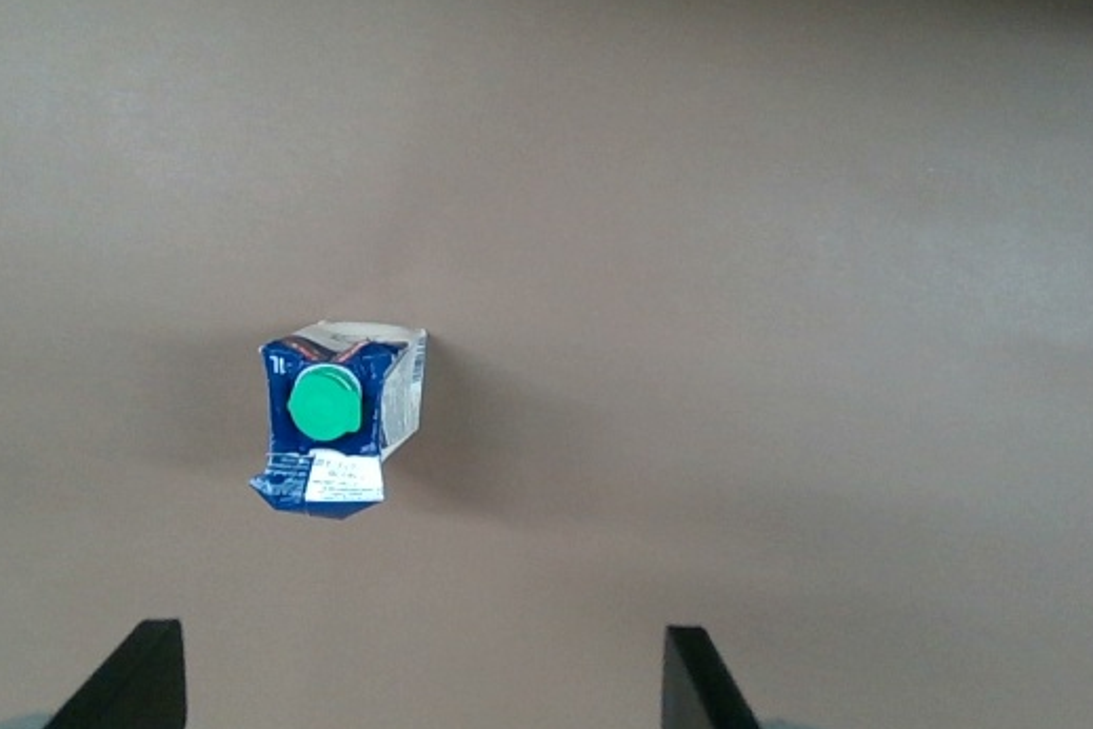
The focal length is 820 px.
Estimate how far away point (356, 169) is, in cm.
54.8
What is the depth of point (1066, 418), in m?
0.562
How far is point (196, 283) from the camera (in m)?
0.555
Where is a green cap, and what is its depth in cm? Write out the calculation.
Pixel: (327, 392)
Endpoints: (325, 365), (325, 441)
Apparent size = 441 - 365 = 76 px
Real size ~ 3.4 cm
Depth = focal length * real size / apparent size = 820 * 3.4 / 76 = 36.7 cm
